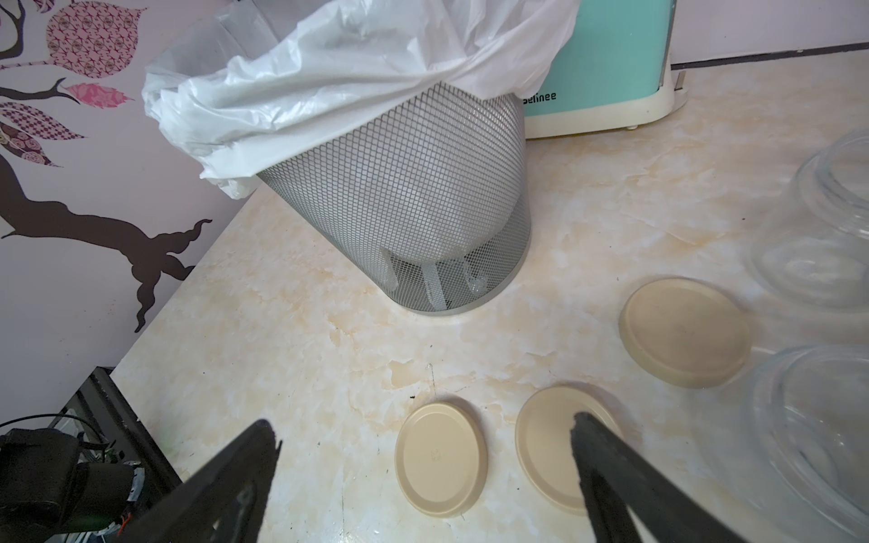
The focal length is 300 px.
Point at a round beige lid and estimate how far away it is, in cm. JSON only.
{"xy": [441, 464], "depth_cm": 27.8}
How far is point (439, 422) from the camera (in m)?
0.294
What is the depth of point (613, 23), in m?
0.315
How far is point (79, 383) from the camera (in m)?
0.566
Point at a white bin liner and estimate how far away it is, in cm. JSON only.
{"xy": [279, 74], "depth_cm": 12.7}
